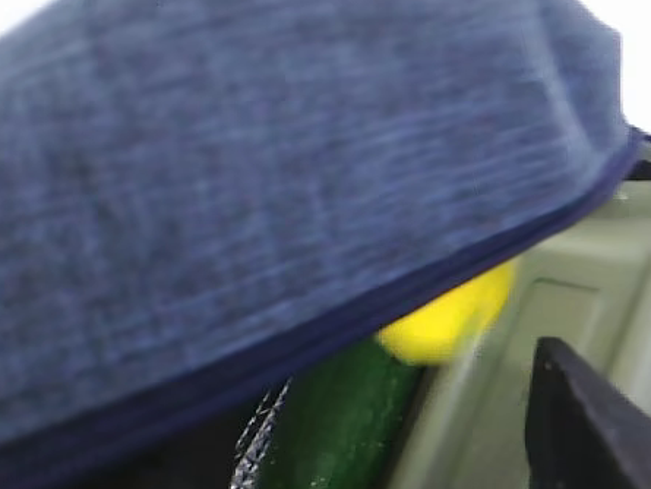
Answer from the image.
Q1. Which of the spot at 212,473 and the spot at 133,448 is at the greater distance from the camera?
1) the spot at 133,448
2) the spot at 212,473
A1. 2

Q2. Which of the spot at 640,5 and the spot at 562,478 is at the greater distance from the camera?
1) the spot at 640,5
2) the spot at 562,478
A2. 1

Q3. If you stretched a string from the spot at 585,412 straight to the spot at 212,473, how long would it be?
1) 21.7 cm
2) 5.4 cm
3) 10.8 cm
4) 2.7 cm
A3. 2

Q4. Estimate the camera's range to the spot at 117,438.
1) 7.9 cm
2) 3.8 cm
A4. 1

Q5. Please tell me the depth of the spot at 585,412 as seen from the camera.
1) 15.8 cm
2) 5.2 cm
3) 27.4 cm
4) 9.1 cm
A5. 4

